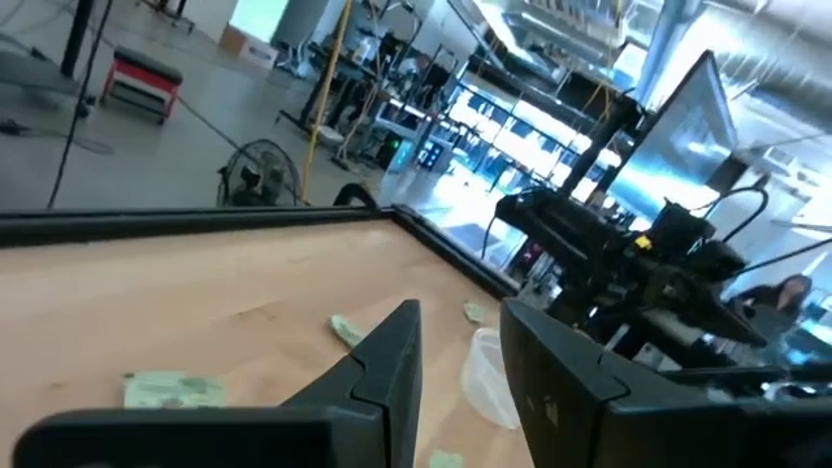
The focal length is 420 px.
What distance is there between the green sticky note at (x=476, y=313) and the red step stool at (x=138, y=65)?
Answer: about 327.0 cm
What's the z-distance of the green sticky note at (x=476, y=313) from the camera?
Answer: about 63.8 cm
